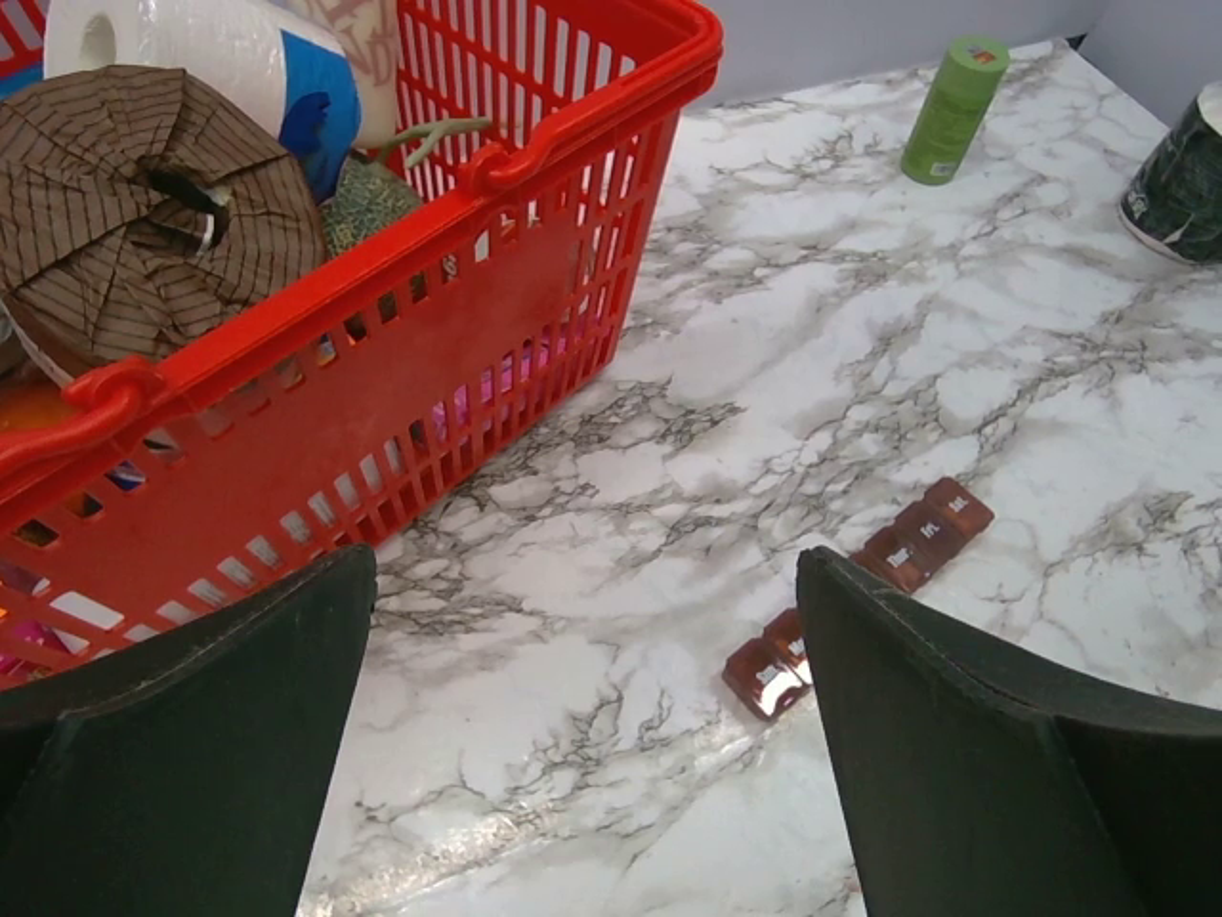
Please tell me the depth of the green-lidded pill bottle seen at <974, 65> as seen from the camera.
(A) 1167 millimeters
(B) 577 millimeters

(B) 577 millimeters

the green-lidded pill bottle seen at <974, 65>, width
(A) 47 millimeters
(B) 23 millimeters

(A) 47 millimeters

